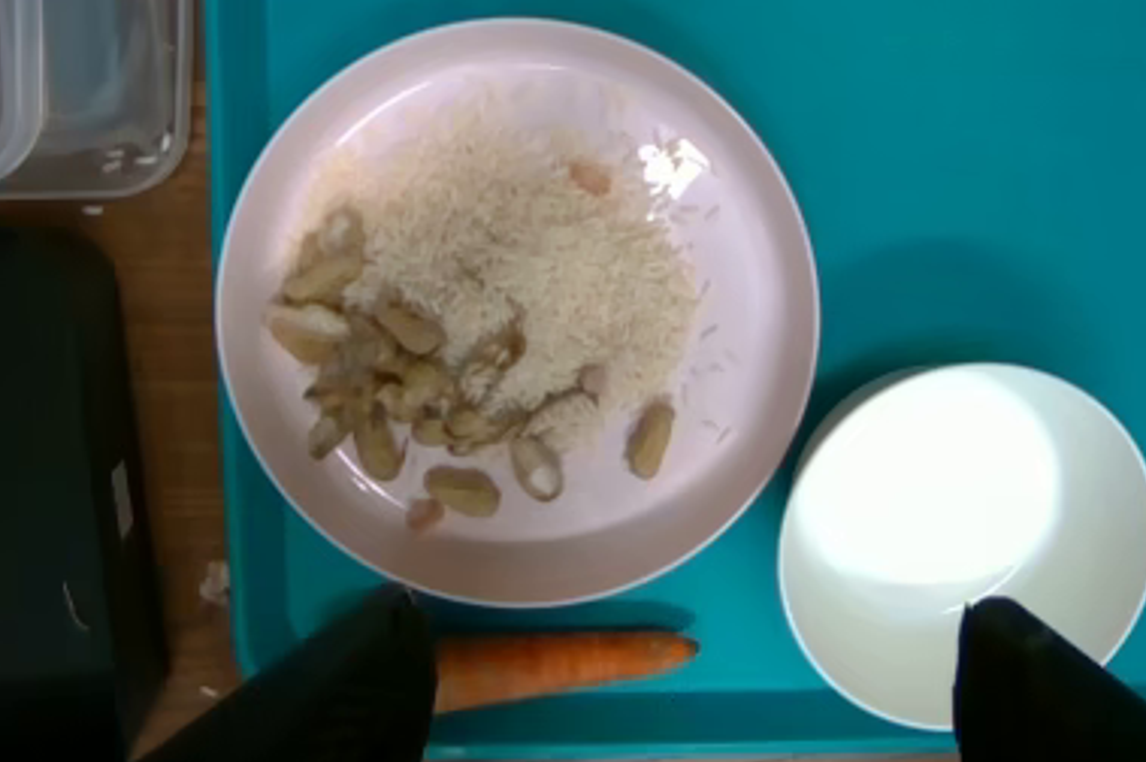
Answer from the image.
Find the true width of the round white plate seen at (551, 74). In centimetres, please.
The width across the round white plate seen at (551, 74) works out to 18.6 cm.
